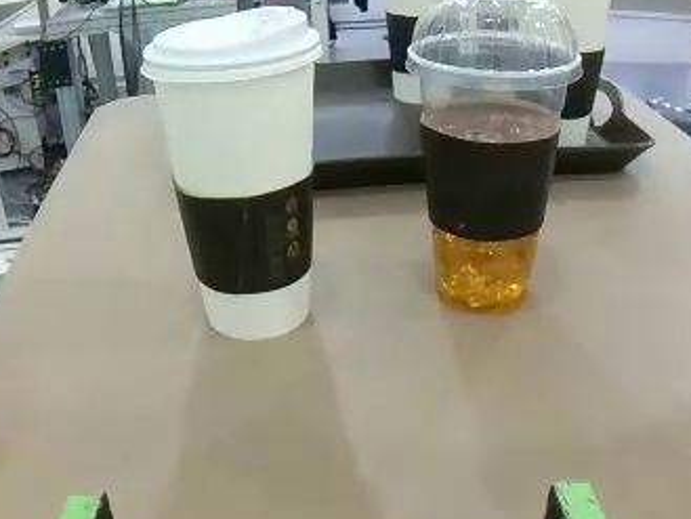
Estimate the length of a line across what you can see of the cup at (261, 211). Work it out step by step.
Actual size: about 17.4 cm
Edges: (223, 17), (286, 333)
Apparent size = sqrt((286 - 223)^2 + (333 - 17)^2) = 322 px
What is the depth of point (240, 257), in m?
0.388
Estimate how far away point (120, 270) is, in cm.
49.4
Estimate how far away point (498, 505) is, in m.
0.310
